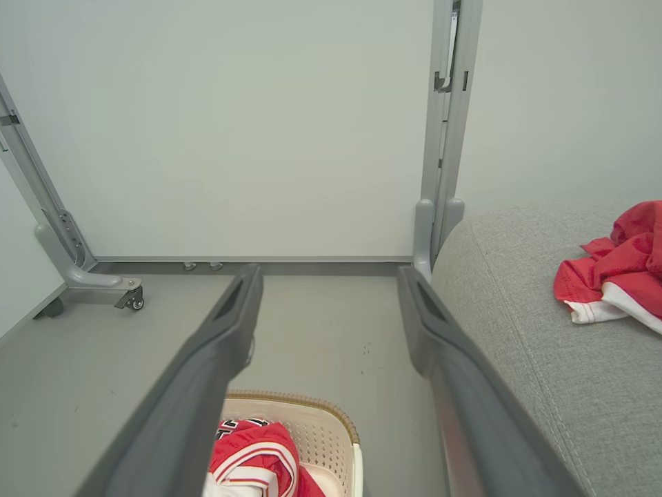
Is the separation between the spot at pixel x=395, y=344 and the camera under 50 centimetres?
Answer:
no
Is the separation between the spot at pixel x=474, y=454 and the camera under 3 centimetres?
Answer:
no
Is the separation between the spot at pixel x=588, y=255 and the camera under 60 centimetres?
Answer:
yes
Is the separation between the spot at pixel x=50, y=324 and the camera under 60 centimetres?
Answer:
no
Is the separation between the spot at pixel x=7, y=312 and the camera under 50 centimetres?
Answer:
no
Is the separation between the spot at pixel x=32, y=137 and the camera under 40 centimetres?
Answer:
no
